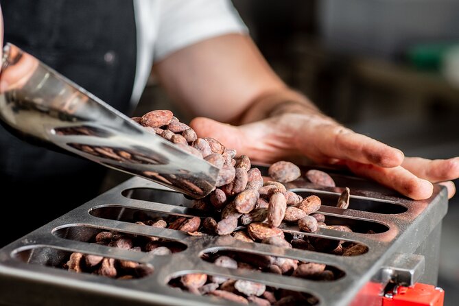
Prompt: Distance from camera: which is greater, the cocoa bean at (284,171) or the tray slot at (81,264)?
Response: The cocoa bean

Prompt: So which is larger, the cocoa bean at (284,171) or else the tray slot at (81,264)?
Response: The tray slot

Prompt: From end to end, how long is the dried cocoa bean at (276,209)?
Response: 2.1 cm

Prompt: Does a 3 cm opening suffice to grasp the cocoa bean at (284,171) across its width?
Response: Yep

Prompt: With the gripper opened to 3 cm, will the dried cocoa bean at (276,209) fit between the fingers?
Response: Yep

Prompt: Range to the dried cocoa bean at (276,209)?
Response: 59.4 cm

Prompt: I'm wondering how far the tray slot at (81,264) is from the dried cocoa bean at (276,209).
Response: 12.5 cm

